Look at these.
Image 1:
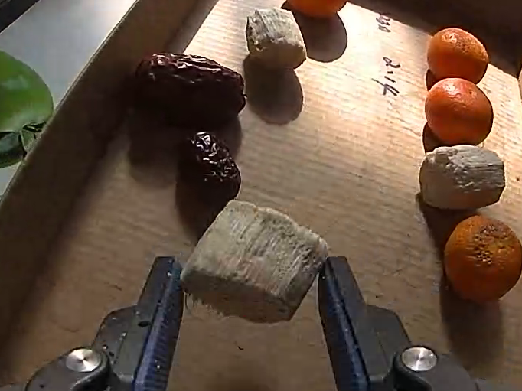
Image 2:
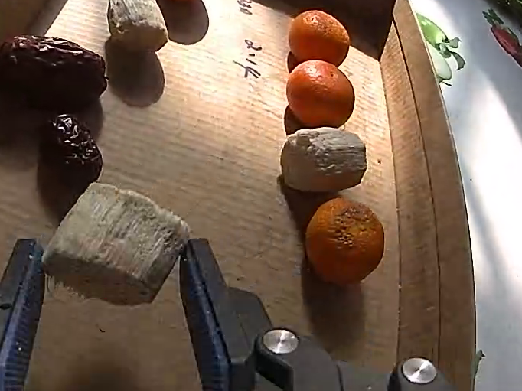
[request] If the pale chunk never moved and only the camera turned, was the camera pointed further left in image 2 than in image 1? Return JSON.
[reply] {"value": "no"}
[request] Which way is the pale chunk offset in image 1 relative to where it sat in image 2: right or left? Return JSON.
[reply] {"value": "right"}
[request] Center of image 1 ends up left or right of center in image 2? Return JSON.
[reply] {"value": "left"}
